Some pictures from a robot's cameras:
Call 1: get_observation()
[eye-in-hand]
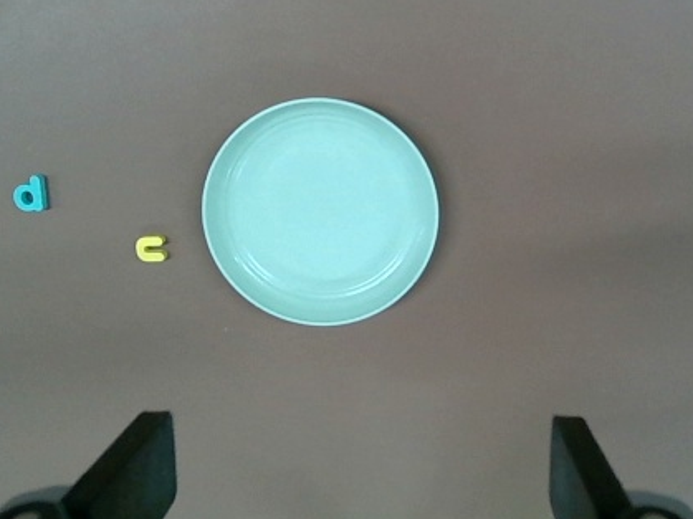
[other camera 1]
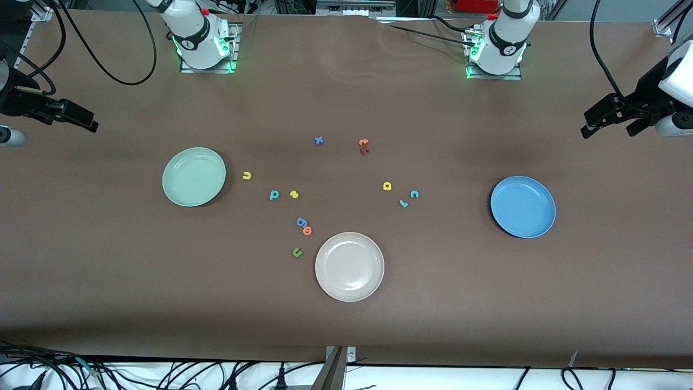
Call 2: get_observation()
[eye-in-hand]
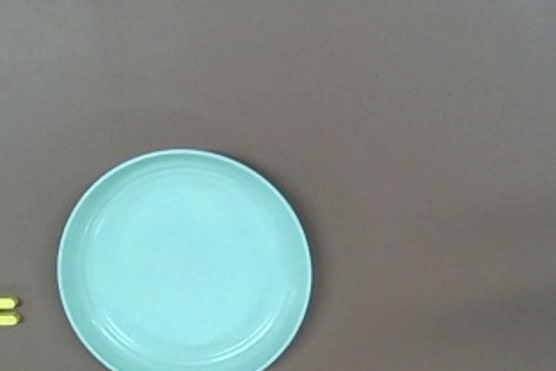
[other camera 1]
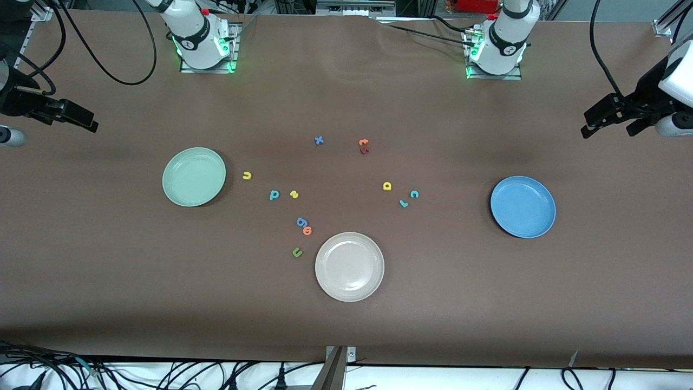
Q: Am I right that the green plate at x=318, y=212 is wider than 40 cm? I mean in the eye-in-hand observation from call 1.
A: no
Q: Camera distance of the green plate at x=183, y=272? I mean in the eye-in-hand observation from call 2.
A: Measured from the camera, the green plate at x=183, y=272 is 56.0 cm away.
